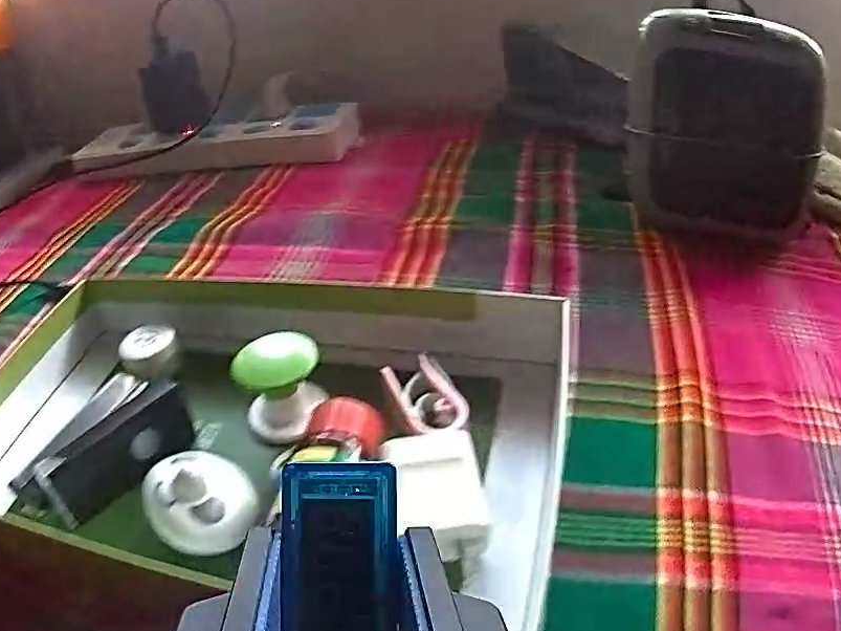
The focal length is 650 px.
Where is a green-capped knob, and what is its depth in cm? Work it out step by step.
Pixel: (269, 366)
Endpoints: (232, 378), (318, 349)
Size in pixels = √((318 - 232)² + (378 - 349)²) = 91 px
True size ≈ 3.5 cm
Distance from the camera = focal length · true size / size in pixels = 650 · 3.5 / 91 = 25.0 cm
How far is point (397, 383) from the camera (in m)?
0.248
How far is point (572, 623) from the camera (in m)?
0.182
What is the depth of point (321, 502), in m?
0.123
